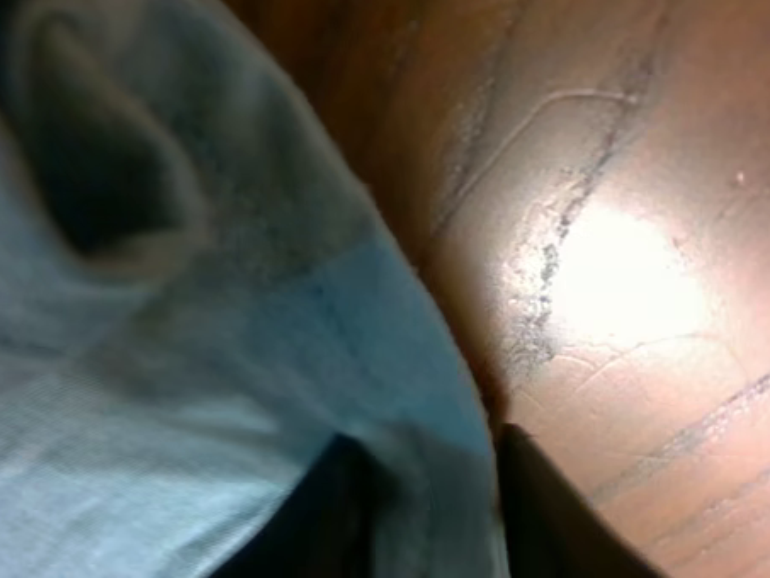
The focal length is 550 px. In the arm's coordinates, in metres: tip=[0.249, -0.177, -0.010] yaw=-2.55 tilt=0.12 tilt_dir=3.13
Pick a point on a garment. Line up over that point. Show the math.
Garment: at (164, 320)
Going straight down, the gripper lands at: (423, 472)
Gap right in the picture ≈ -0.040 m
Gap up in the picture ≈ 0.029 m
Picture right, in the arm's axes = (cos(yaw), sin(yaw)) = (cos(-2.55), sin(-2.55)) = (-0.830, -0.558)
Picture up, in the arm's axes = (-sin(yaw), cos(yaw)) = (0.558, -0.830)
Move = gap right × picture right + gap up × picture up = -0.040 × (-0.830, -0.558) + 0.029 × (0.558, -0.830) = (0.049, -0.002) m
New position = tip + move = (0.249, -0.177) + (0.049, -0.002) = (0.298, -0.179) m
Length of the move = √(0.049² + (-0.002)²) = 0.049 m
Already lined up (within 0.02 m)? 0.049 ≥ 0.02, so no
